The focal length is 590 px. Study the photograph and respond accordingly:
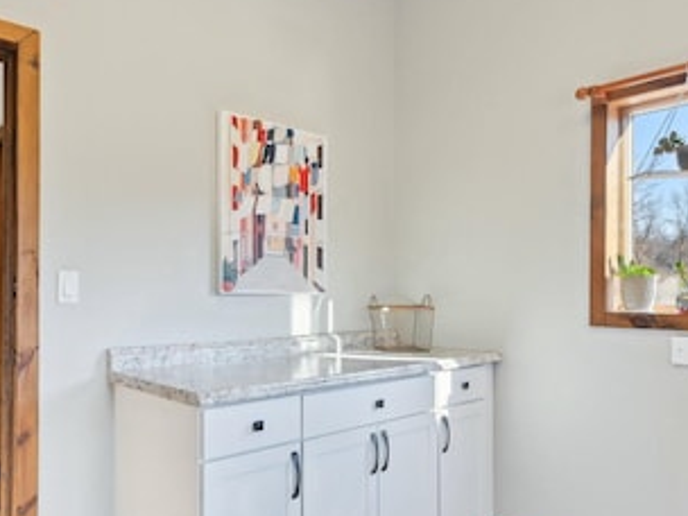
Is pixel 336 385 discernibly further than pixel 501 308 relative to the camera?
No

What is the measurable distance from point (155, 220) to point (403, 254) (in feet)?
4.70

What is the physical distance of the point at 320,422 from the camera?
76.5 inches

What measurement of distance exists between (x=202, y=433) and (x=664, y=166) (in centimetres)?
201

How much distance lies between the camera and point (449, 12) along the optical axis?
10.2 ft

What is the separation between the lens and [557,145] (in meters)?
2.65

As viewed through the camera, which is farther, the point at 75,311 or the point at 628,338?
the point at 628,338

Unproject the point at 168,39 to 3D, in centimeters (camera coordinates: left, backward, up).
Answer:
(69, -232, 84)

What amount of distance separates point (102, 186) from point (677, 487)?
2.37 meters

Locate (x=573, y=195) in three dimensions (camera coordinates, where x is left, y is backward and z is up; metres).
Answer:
(-0.93, -2.59, 0.24)

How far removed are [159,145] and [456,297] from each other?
1.56 metres

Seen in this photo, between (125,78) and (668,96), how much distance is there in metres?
2.06

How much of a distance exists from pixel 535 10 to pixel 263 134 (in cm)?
130

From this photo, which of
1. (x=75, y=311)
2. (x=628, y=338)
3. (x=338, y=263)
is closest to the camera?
(x=75, y=311)

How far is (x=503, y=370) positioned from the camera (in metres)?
2.77

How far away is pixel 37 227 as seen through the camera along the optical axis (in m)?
1.90

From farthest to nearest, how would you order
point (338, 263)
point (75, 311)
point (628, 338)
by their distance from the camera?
point (338, 263) > point (628, 338) > point (75, 311)

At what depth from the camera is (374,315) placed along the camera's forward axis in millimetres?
2975

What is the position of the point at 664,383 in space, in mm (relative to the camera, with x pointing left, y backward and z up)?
(-1178, -2323, -481)

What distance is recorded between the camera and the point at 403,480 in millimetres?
2234

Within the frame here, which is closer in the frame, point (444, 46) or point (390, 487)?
point (390, 487)

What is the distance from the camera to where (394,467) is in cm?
220

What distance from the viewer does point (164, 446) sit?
177 centimetres
